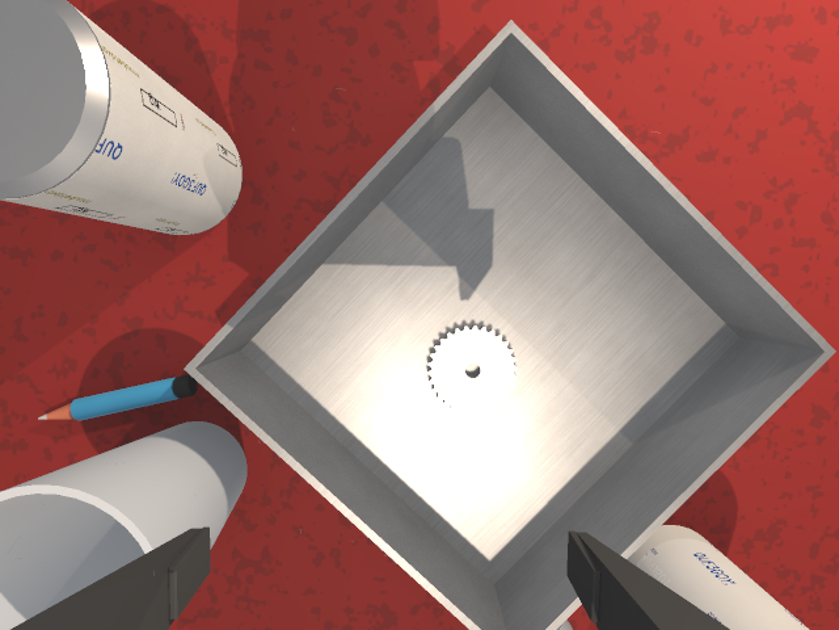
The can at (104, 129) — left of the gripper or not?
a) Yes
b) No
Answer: a)
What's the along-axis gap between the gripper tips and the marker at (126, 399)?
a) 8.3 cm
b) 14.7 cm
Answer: b)
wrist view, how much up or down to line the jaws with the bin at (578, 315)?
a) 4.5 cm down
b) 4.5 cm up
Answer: b)
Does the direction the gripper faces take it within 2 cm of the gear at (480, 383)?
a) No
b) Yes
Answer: a)
